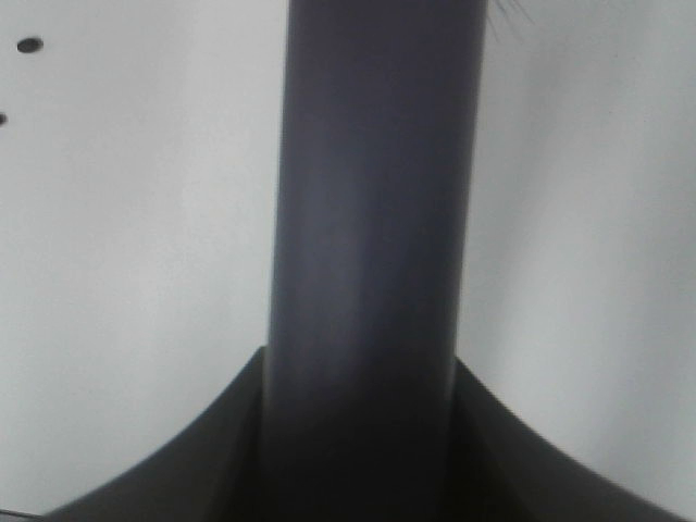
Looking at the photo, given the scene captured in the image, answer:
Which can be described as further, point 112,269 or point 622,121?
point 112,269

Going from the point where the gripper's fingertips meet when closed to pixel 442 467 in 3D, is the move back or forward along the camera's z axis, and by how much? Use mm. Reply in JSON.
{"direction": "back", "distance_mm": 35}

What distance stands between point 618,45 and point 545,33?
3.4 cm

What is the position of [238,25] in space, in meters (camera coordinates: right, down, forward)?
(-0.052, -0.102, 0.257)

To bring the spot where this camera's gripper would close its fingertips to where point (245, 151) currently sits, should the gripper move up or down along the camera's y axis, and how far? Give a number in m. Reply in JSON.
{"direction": "up", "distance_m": 0.076}

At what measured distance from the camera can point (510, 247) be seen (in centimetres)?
28.1

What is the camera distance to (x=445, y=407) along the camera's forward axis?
0.297ft

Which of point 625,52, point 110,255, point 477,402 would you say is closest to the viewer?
point 477,402

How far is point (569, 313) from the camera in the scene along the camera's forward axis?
0.952 feet

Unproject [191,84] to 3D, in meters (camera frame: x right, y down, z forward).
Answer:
(-0.076, -0.076, 0.265)

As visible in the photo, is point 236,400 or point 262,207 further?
point 262,207

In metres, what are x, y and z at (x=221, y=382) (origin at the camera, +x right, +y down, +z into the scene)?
(-0.071, 0.078, 0.305)

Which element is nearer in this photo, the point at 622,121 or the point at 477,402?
the point at 477,402

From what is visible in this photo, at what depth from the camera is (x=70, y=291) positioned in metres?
0.293

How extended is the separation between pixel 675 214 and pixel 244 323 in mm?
229

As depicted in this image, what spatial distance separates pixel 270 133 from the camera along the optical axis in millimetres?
269

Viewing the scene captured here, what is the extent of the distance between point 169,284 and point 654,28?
10.54 inches

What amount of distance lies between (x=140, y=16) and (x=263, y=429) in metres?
0.233

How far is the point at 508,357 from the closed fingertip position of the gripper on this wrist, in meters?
0.200

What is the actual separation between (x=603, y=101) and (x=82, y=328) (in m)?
0.292

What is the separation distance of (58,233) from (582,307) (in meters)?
0.277

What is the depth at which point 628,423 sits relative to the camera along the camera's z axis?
12.08 inches

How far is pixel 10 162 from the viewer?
276 millimetres

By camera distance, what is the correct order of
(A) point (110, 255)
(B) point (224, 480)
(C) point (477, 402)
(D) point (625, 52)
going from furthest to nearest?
(A) point (110, 255)
(D) point (625, 52)
(C) point (477, 402)
(B) point (224, 480)

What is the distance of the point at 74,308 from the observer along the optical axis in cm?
29.6

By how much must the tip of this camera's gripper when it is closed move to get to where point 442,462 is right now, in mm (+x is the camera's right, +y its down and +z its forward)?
(14, 3, -35)

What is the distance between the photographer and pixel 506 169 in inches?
10.66
